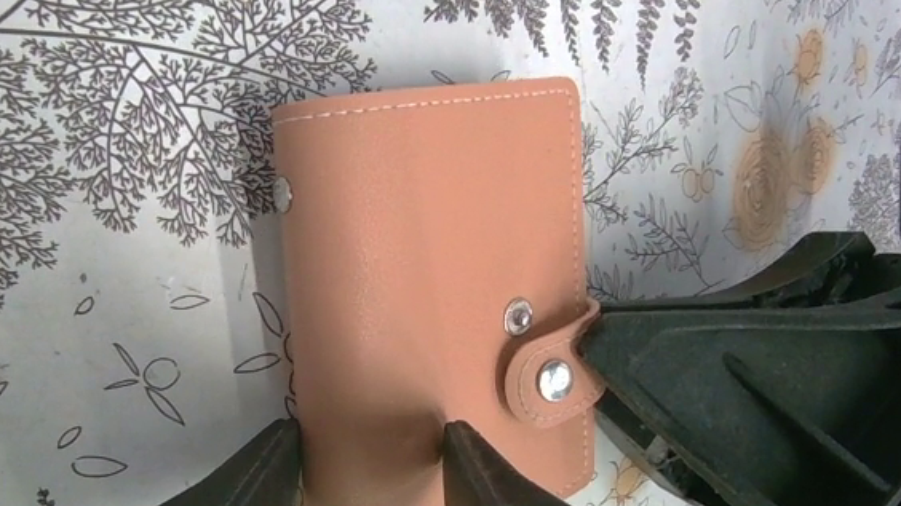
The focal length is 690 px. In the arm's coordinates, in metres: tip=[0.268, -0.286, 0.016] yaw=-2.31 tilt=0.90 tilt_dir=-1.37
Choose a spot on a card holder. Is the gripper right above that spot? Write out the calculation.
Card holder: pixel (425, 190)
Going straight down, the gripper lands at: (370, 431)
Error right in the picture ≈ 0.006 m
Error up in the picture ≈ 0.051 m
Picture right, in the arm's axes = (cos(yaw), sin(yaw)) = (cos(-2.31), sin(-2.31)) = (-0.674, -0.739)
Picture up, in the arm's axes = (-sin(yaw), cos(yaw)) = (0.739, -0.674)
Move = error right × picture right + error up × picture up = 0.006 × (-0.674, -0.739) + 0.051 × (0.739, -0.674) = (0.034, -0.039) m
Target = tip + move = (0.268, -0.286) + (0.034, -0.039) = (0.302, -0.325) m
Distance to move = √(0.034² + (-0.039)²) = 0.052 m
Lined up (within 0.02 m)? 0.052 ≥ 0.02, so no
